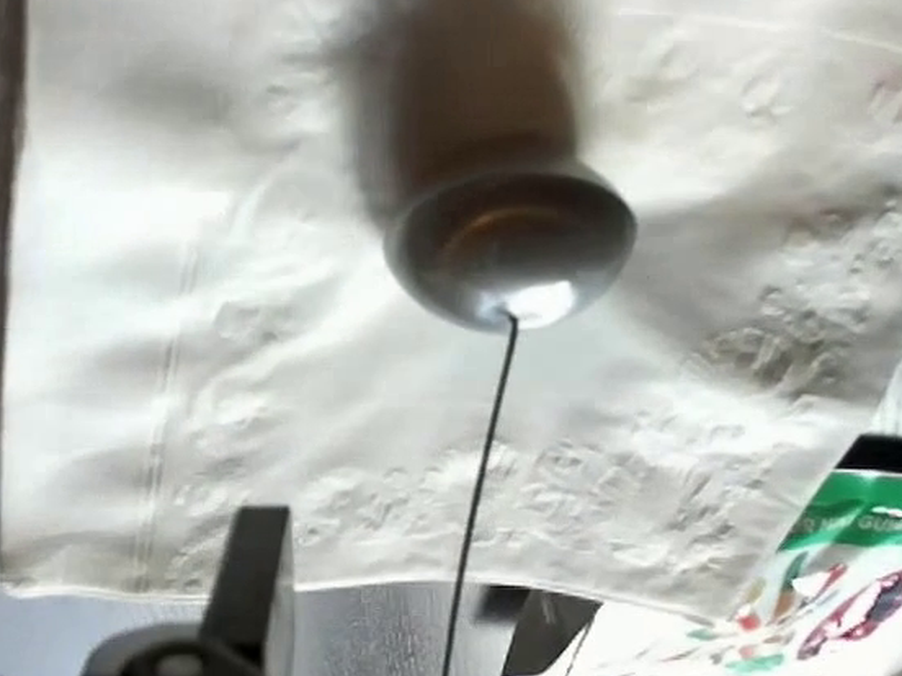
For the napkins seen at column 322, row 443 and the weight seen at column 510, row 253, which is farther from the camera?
the napkins

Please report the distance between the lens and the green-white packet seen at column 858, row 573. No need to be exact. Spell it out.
forty-five centimetres

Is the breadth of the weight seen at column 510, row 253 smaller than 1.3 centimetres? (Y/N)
N

